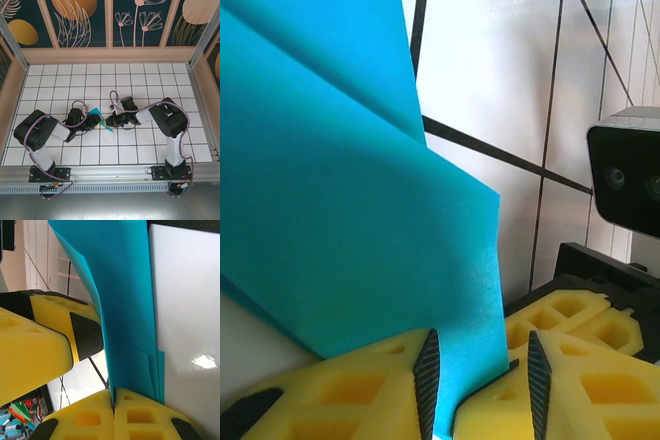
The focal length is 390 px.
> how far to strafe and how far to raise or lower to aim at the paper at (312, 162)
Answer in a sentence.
It needs 3 centimetres left and 5 centimetres up.
